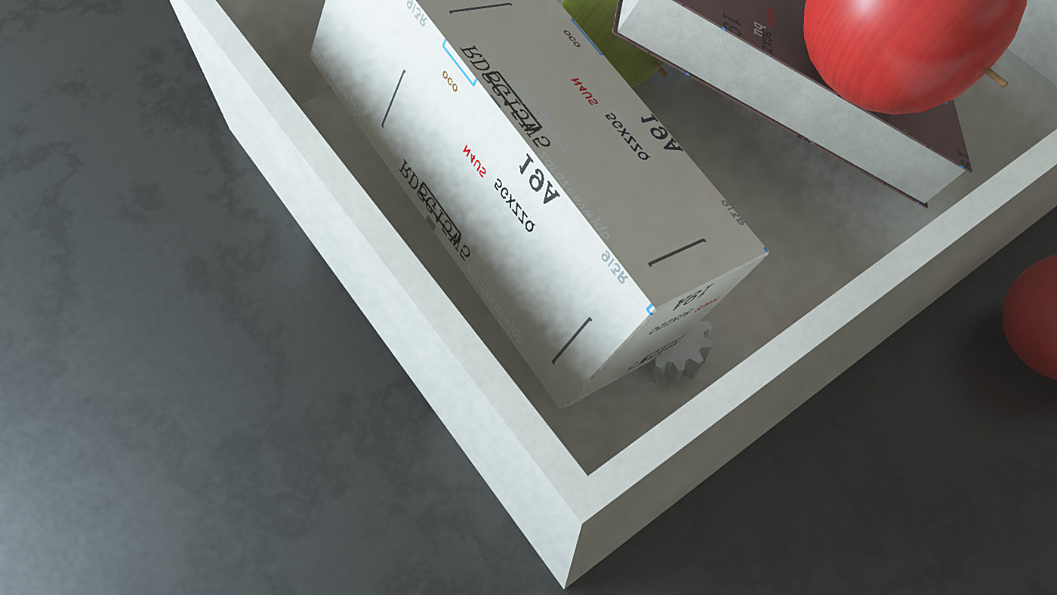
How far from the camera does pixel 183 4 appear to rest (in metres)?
0.367

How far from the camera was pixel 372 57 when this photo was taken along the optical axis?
14.57 inches

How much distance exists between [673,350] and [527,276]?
0.091 meters

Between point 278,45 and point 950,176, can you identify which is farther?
point 278,45

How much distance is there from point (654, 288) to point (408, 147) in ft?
0.433

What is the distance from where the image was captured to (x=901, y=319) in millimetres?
400

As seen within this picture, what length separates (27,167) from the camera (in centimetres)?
46.5

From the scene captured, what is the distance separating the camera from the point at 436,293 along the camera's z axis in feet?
0.975

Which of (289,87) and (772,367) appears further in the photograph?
(289,87)

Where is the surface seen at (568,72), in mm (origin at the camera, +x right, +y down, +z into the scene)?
(16, -91, 353)

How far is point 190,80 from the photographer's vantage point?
0.494 m

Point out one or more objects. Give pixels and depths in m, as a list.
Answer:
- box (539,178): 0.318 m

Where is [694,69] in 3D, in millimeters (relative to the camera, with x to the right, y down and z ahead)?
(73, -101, 386)

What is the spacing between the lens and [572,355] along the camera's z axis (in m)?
0.335

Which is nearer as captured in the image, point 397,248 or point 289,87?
point 397,248

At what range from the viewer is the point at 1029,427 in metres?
0.403

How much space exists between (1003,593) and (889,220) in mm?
185

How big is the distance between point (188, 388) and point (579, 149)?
8.60 inches
